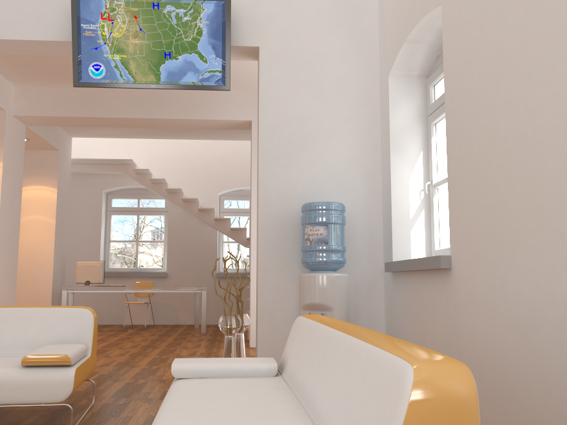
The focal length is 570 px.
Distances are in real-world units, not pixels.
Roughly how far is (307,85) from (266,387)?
3359 millimetres

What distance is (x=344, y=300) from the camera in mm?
4674

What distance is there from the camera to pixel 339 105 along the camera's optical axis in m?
5.28

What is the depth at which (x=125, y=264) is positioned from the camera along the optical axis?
13.3 meters

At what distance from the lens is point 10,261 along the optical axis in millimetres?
7447

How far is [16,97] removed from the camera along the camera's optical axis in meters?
7.49

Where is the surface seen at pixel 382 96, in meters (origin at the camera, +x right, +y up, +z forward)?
(0.90, 1.05, 5.23)

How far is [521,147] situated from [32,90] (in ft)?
21.9

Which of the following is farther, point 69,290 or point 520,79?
point 69,290

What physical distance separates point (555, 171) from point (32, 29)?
4612 millimetres

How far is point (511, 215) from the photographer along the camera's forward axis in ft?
9.09

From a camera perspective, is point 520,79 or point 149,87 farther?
point 149,87

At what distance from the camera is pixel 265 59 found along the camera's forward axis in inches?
208

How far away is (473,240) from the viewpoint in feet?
10.5

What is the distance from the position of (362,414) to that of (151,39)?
14.2ft

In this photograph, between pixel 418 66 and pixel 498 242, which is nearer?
pixel 498 242

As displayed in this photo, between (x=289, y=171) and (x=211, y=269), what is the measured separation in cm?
651

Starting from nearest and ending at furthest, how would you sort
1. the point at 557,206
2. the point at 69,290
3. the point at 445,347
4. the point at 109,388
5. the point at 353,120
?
the point at 557,206 → the point at 445,347 → the point at 109,388 → the point at 353,120 → the point at 69,290

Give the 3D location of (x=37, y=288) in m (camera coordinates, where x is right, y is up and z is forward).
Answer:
(-3.97, -1.22, 9.17)

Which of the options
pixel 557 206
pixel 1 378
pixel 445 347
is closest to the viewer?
pixel 557 206

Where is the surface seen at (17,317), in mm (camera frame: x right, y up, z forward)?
(-1753, -694, 3743)

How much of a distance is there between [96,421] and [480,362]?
2.24m

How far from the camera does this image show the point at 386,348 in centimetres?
154
